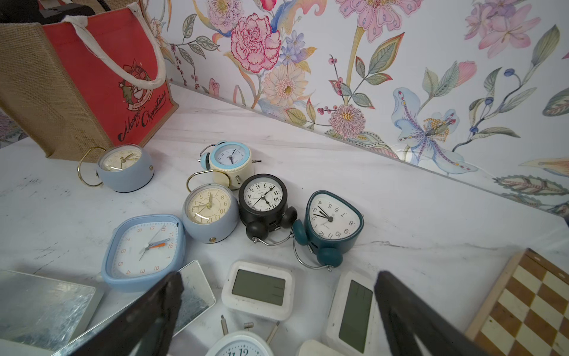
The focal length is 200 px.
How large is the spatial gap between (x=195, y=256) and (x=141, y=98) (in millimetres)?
364

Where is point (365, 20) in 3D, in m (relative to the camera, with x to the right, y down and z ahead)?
(0.172, -0.275, 0.389)

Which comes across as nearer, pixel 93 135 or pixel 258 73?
pixel 93 135

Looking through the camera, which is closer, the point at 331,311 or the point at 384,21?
the point at 331,311

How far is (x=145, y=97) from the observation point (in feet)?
1.528

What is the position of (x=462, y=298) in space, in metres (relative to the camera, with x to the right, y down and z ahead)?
(0.257, 0.166, 0.277)

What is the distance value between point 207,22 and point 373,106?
48.4 cm

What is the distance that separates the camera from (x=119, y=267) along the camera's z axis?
254 millimetres

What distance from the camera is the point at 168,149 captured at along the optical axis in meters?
0.463

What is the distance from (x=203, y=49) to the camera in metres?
0.596

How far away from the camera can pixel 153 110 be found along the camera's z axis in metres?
0.494

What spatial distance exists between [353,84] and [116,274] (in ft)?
1.740

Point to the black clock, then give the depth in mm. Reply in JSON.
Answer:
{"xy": [263, 195], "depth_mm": 334}

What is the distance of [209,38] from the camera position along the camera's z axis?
56.5cm

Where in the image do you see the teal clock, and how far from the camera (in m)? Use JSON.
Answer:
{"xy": [331, 216], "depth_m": 0.300}

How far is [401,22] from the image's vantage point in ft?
1.200

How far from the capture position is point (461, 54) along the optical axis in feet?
1.152

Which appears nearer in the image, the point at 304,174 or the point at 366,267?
the point at 366,267

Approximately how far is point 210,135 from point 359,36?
39.1 cm

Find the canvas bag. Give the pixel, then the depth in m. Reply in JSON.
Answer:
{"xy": [98, 92], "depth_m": 0.359}
